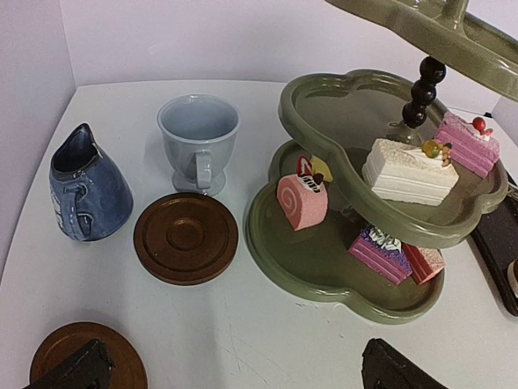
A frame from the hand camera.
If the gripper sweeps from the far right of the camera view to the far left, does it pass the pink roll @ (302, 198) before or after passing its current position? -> before
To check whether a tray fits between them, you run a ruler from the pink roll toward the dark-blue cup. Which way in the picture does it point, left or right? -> left
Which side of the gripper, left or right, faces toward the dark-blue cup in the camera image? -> left
